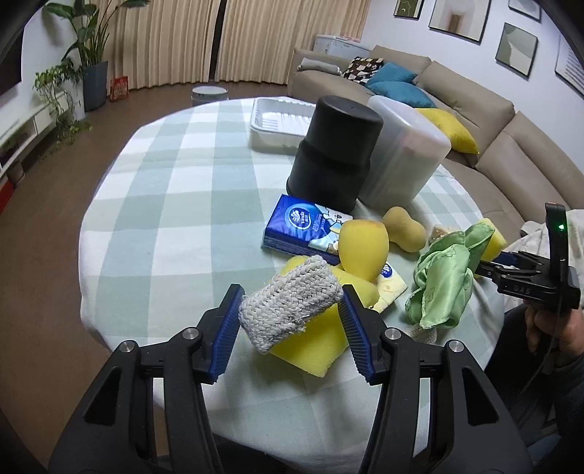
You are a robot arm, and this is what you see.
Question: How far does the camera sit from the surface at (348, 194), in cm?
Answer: 23.5 centimetres.

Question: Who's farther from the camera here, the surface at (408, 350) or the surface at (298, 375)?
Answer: The surface at (298, 375).

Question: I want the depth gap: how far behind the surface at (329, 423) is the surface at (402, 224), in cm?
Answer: 10.4 centimetres.

